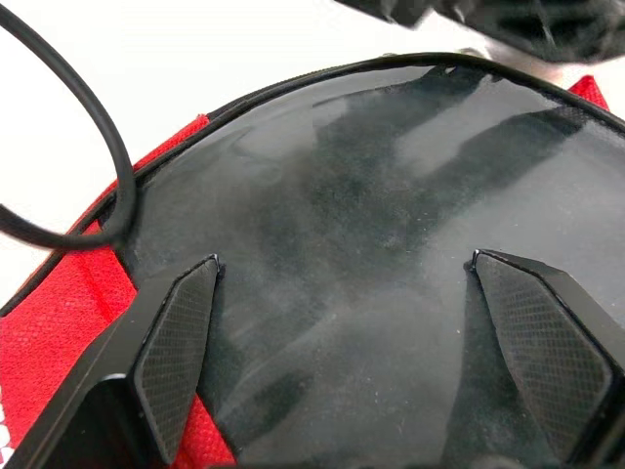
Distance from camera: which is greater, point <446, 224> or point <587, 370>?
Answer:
Point <446, 224>
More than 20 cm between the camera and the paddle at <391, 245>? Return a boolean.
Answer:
False
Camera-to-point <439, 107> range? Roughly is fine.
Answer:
Approx. 13 cm
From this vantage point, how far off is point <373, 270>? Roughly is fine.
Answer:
Approx. 10 cm
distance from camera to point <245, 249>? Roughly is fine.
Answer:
Approx. 11 cm
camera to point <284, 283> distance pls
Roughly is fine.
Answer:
Approx. 10 cm
